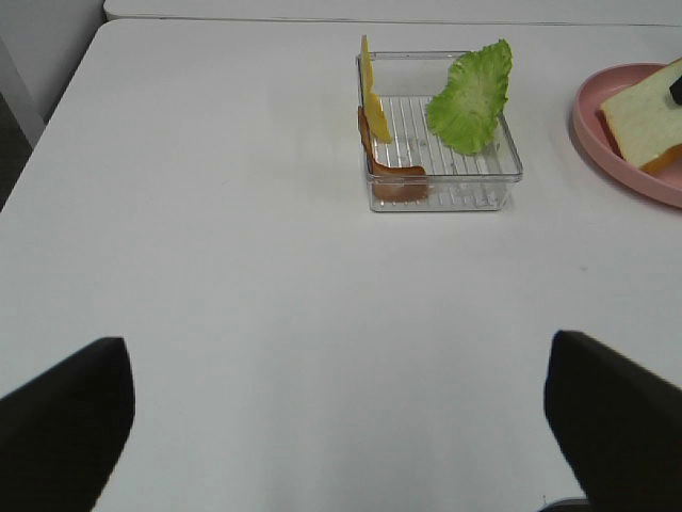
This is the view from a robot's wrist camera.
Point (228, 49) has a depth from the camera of 0.636 m.
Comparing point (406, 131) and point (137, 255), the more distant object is point (406, 131).
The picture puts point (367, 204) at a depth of 0.480 m.
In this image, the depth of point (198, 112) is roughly 0.557 m.
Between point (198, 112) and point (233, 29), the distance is 0.168 m.
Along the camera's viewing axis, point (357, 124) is 0.554 m out.
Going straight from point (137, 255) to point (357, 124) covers 0.257 m.
